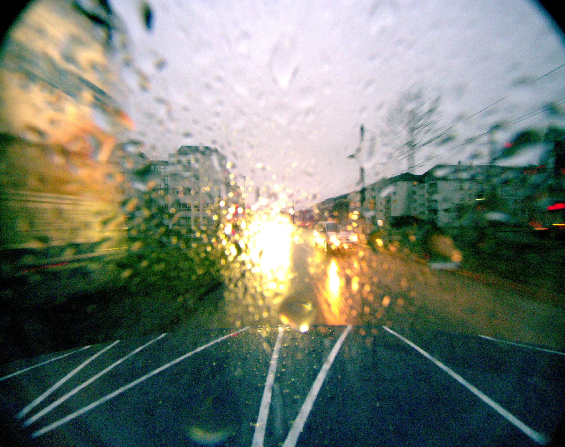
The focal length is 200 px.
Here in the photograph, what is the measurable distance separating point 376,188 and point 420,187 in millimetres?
15740

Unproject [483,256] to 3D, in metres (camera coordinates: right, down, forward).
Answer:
(8.57, 1.32, 8.49)

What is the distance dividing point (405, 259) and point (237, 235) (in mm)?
42092

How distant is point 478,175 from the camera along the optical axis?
59.4m

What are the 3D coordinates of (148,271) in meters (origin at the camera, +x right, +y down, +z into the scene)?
(-4.09, 1.37, 5.99)

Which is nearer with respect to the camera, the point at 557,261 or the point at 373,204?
the point at 557,261

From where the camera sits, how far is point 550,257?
6.19 ft

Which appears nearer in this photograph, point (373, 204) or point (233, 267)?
point (233, 267)

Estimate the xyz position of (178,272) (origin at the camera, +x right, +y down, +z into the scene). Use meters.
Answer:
(-3.06, 1.38, 5.81)

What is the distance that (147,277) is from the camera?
5415 millimetres

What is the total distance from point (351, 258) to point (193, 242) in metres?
12.9

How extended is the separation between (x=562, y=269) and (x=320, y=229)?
1033 cm

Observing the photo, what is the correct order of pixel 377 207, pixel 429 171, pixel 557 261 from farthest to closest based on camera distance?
pixel 377 207
pixel 429 171
pixel 557 261

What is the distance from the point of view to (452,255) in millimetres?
8551

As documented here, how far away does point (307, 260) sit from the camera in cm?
906

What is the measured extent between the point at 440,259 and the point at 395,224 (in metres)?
61.4

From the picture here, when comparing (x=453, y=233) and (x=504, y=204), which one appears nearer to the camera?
(x=453, y=233)

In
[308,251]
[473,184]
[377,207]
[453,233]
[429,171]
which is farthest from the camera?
[377,207]

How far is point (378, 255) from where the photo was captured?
9.83m

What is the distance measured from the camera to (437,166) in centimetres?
6324

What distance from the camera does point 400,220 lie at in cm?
6296

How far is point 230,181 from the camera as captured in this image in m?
62.8

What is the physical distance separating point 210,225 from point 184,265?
46.3 m
